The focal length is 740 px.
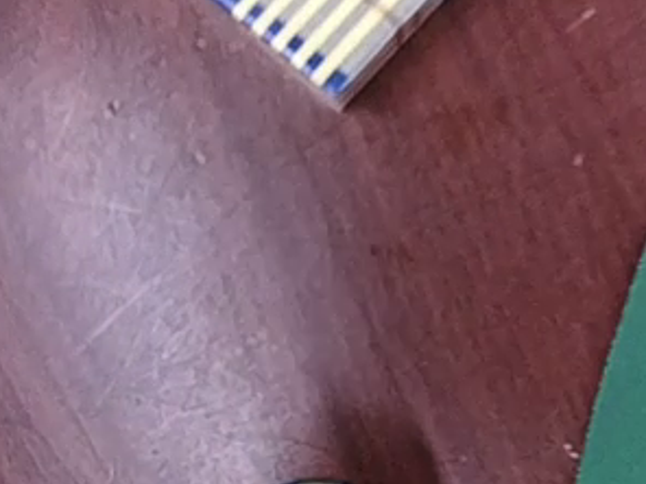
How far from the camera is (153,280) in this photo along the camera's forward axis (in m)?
0.16

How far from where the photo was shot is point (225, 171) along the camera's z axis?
0.16 metres

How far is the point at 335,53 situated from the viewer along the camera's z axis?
0.448 ft

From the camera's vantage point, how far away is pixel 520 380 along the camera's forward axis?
0.15 m

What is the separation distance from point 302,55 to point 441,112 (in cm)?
3.5

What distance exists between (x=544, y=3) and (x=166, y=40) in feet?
0.27

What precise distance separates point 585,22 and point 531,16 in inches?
0.48

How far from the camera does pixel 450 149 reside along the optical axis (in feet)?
0.51

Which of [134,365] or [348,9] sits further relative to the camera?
[134,365]

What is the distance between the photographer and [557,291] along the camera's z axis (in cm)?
15.3

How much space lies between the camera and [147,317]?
0.16 m

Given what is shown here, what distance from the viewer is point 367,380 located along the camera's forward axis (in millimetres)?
159

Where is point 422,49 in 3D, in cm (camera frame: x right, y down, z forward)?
(2.1, -4.1, 15.4)

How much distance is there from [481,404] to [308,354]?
39mm

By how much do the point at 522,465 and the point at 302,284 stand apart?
0.06 meters

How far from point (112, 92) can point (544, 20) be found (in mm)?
96

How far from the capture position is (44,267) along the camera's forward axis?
0.543 ft

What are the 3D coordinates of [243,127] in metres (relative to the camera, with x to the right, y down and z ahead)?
(-0.017, -0.025, 0.159)

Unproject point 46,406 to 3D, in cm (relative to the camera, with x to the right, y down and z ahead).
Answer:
(-6.7, 3.8, 16.7)

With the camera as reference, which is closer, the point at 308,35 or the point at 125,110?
the point at 308,35
